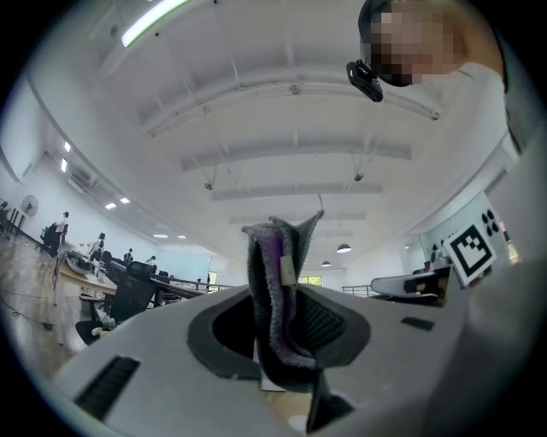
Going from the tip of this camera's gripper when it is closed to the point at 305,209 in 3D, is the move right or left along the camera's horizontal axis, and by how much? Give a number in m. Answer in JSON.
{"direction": "right", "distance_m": 1.110}

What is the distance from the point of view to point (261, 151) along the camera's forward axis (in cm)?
260.3

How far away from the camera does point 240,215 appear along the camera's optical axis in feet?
16.764

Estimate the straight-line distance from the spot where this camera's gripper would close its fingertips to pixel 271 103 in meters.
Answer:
2.561

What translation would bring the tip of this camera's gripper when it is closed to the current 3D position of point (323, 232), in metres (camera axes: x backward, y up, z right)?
(-5.636, -0.601, 2.243)

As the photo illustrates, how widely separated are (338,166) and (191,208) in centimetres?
420.7

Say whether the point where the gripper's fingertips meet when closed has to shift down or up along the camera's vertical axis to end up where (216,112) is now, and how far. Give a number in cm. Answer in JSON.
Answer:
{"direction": "up", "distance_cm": 185.3}

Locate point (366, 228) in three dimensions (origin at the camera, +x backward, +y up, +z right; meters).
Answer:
(-5.109, -0.443, 4.124)

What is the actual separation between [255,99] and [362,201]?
4.242m

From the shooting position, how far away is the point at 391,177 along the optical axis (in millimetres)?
2877

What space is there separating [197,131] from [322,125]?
249.9cm

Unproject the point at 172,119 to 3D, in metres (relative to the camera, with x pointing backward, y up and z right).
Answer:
(-1.595, 1.782, -1.849)

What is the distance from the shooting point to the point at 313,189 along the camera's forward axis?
371.8cm

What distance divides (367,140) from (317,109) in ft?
4.034

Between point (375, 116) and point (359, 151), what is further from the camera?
point (359, 151)

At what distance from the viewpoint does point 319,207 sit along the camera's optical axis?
4.463 meters

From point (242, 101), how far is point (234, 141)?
940 millimetres

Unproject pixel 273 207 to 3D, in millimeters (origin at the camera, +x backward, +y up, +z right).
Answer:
(-4633, 390, -41)

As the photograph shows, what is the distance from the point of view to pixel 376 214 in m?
4.319

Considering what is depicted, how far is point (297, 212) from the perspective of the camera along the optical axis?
4.810 meters

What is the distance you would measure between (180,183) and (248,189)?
195.0 centimetres

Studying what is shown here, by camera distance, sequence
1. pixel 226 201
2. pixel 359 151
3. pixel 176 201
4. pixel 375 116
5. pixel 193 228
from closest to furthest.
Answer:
pixel 375 116, pixel 359 151, pixel 176 201, pixel 193 228, pixel 226 201

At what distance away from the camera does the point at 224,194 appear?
13.301 feet

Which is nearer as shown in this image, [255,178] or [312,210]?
[255,178]

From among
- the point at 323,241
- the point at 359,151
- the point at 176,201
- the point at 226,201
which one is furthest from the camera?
the point at 323,241

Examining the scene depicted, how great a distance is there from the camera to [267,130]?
2.204 meters

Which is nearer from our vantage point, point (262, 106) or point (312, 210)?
point (262, 106)
